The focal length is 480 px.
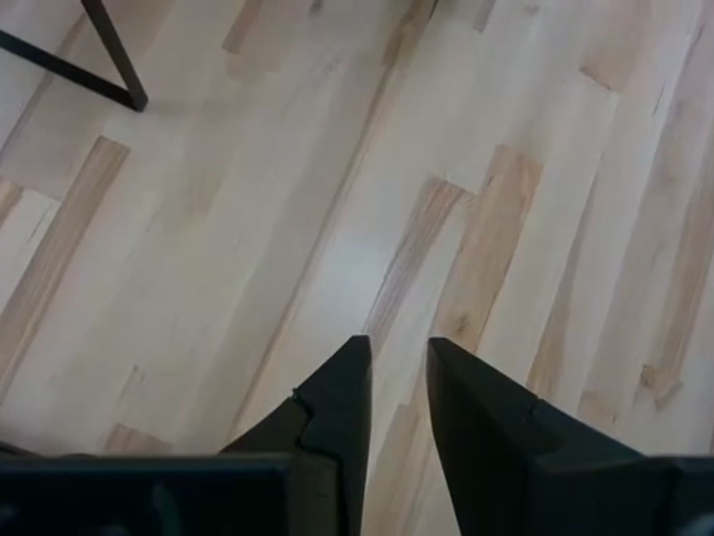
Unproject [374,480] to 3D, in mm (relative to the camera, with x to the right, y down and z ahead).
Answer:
(12, 144, 325)

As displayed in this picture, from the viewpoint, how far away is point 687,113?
435 millimetres

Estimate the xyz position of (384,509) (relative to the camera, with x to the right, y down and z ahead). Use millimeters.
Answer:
(19, 164, 323)

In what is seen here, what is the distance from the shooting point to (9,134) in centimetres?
31.4

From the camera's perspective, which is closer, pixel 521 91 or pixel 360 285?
pixel 360 285

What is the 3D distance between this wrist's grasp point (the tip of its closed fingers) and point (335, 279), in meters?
0.23

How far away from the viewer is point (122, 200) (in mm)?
322

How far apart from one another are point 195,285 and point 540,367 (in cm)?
25.9

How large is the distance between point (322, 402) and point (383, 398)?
0.27 m

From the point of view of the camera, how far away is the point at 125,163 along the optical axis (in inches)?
12.85

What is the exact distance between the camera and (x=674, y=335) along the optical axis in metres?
0.39

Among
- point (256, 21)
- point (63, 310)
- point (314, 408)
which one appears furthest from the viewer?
point (256, 21)

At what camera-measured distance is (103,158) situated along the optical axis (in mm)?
324

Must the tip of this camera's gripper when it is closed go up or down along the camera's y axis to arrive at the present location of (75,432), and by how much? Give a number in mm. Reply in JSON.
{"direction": "down", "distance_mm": 81}

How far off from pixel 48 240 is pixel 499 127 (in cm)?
33.9

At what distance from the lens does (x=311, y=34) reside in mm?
372

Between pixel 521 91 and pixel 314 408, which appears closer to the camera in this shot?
pixel 314 408

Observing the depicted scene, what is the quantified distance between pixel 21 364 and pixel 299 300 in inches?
6.93

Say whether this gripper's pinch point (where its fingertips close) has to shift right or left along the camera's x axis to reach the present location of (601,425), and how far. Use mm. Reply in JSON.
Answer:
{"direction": "right", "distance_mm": 177}

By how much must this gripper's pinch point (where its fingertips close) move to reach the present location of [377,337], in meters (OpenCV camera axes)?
(0.004, 0.029, 0.232)

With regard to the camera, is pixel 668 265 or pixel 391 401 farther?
pixel 668 265

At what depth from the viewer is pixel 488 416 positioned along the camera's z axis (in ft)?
0.22

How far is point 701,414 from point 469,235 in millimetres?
240

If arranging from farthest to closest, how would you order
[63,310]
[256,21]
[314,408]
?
1. [256,21]
2. [63,310]
3. [314,408]

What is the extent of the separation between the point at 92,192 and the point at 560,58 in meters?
0.39

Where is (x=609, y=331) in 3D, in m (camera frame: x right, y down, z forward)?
(0.200, 0.050, 0.380)

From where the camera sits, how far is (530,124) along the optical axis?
39.8 centimetres
